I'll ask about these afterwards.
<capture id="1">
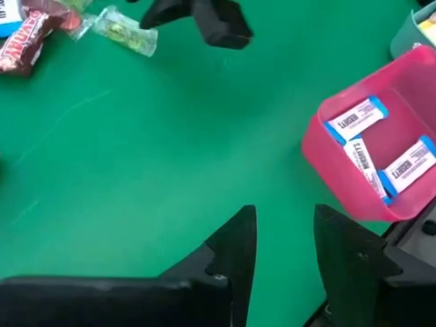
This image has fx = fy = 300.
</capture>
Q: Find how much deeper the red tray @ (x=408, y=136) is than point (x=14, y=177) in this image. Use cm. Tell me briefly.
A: It's 6.6 centimetres farther away.
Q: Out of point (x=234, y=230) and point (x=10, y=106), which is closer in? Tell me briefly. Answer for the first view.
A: It looks like point (x=234, y=230) is nearer.
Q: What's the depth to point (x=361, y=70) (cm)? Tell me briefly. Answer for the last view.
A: Close to 37.1 centimetres.
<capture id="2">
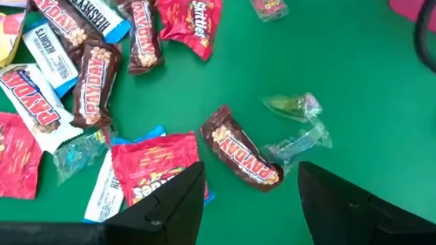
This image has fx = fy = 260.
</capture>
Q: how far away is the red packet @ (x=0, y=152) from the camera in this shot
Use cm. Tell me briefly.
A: Roughly 24.8 centimetres from the viewpoint.
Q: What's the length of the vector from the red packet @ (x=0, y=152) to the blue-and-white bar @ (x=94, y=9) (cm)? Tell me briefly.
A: The distance is about 17.5 centimetres.
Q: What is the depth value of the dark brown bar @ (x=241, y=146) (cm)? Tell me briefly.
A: Close to 24.4 centimetres.
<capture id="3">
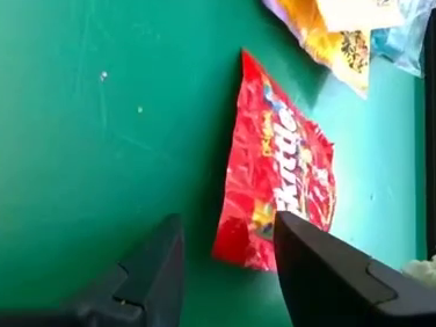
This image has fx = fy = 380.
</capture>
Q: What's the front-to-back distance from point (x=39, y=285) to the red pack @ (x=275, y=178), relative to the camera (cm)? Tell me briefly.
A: 4.8 centimetres.
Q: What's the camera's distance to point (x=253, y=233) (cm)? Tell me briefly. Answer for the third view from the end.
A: About 8.4 centimetres from the camera.
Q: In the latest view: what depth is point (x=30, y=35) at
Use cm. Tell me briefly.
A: Depth: 9.1 centimetres.
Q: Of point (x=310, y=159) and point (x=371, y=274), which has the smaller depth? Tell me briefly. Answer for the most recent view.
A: I'd say point (x=371, y=274).
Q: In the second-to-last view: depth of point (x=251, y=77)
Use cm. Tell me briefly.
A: 28.4 centimetres or so.
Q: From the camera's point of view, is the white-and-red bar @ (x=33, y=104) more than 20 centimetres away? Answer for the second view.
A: Yes.
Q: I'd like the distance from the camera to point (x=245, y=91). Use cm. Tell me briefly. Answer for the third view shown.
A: The camera is 13.8 centimetres from point (x=245, y=91).
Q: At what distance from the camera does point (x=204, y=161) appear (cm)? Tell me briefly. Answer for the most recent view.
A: The depth is 13.2 centimetres.
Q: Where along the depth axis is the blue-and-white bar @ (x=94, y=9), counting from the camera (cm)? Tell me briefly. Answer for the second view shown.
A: I'd estimate 27.9 centimetres.
